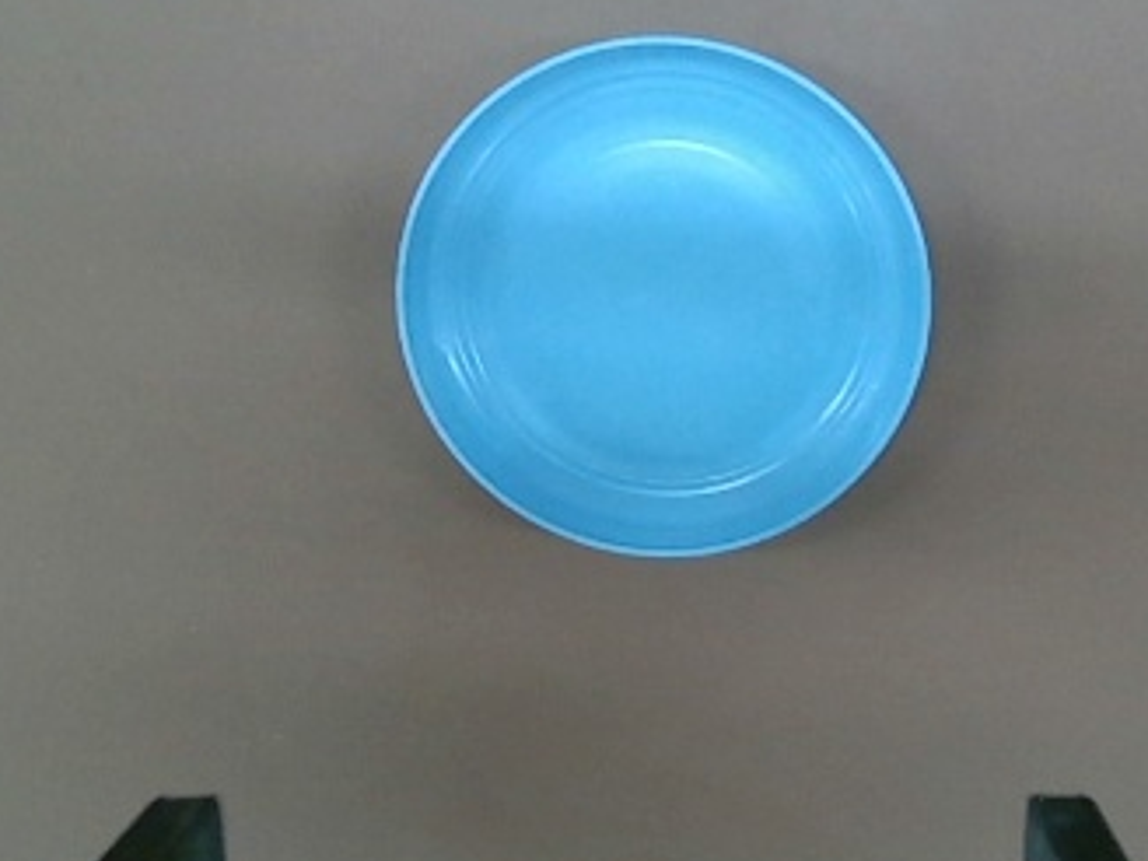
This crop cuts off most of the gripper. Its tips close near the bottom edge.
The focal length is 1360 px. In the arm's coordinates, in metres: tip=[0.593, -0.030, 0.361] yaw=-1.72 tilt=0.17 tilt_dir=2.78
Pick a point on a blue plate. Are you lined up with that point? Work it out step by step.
Blue plate: at (659, 246)
Going straight down, the gripper lands at: (720, 234)
Error right in the image ≈ -0.024 m
Error up in the image ≈ -0.005 m
Image right, in the arm's axes = (cos(yaw), sin(yaw)) = (cos(-1.72), sin(-1.72)) = (-0.149, -0.989)
Image up, in the arm's axes = (-sin(yaw), cos(yaw)) = (0.989, -0.149)
Move = error right × image right + error up × image up = -0.024 × (-0.149, -0.989) + (-0.005) × (0.989, -0.149) = (-0.001, 0.024) m
Target = tip + move = (0.593, -0.030) + (-0.001, 0.024) = (0.592, -0.006) m
Length of the move = √((-0.001)² + 0.024²) = 0.024 m
Lined up (within 0.02 m)? 0.024 ≥ 0.02, so no
